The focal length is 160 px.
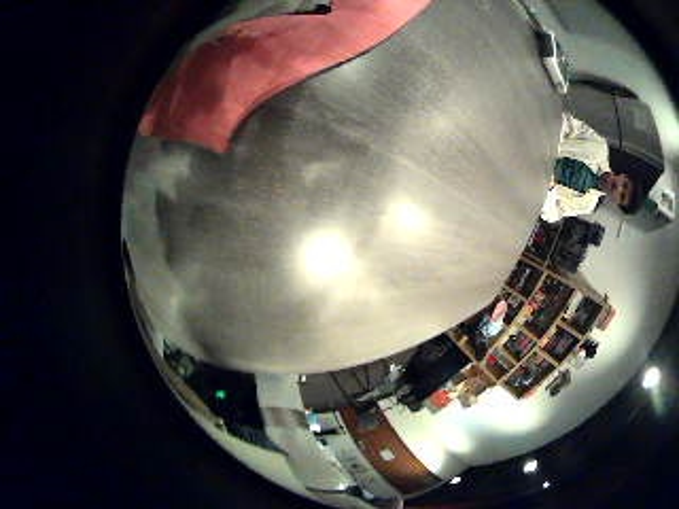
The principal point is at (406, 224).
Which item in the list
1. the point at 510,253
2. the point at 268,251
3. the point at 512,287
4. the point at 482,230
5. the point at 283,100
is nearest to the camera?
the point at 283,100

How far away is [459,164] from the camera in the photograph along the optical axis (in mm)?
156

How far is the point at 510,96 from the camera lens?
162 mm

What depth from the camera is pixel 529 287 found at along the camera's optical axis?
5.188 feet

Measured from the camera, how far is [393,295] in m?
0.177

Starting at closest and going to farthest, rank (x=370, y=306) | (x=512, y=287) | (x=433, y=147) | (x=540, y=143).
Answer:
(x=433, y=147) < (x=370, y=306) < (x=540, y=143) < (x=512, y=287)

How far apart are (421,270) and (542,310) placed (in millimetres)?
2041

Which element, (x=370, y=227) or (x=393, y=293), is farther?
(x=393, y=293)

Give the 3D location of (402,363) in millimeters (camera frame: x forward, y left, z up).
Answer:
(2070, 80, -2284)

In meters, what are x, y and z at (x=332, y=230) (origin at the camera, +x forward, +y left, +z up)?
(0.115, 0.057, -0.005)

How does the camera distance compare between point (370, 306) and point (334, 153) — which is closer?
point (334, 153)

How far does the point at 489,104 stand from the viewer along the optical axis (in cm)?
14.8

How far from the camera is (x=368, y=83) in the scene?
3.43 inches

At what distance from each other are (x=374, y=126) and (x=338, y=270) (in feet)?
0.393

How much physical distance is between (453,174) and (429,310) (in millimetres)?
205

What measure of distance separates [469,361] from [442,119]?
253.3cm

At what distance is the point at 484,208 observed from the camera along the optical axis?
0.210 m

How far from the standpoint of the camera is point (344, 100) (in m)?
0.085

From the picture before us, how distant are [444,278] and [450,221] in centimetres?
9.0

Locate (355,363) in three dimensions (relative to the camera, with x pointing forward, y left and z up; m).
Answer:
(0.197, 0.083, -0.226)

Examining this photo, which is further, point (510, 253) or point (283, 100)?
point (510, 253)

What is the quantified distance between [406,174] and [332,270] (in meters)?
0.103

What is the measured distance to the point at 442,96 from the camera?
118 millimetres
